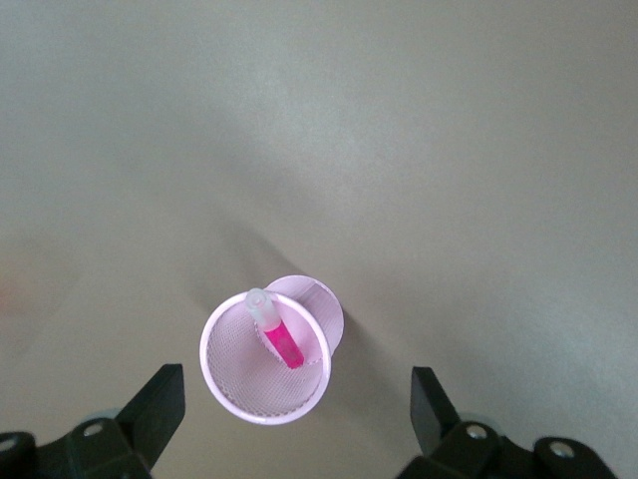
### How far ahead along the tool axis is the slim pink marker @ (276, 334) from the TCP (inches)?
4.1 inches

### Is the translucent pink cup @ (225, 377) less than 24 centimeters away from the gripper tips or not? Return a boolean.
true

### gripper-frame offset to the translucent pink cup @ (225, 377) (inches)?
left: 2.3 inches, down: 1.7 inches and forward: 4.3 inches

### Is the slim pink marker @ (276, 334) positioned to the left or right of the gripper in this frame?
left

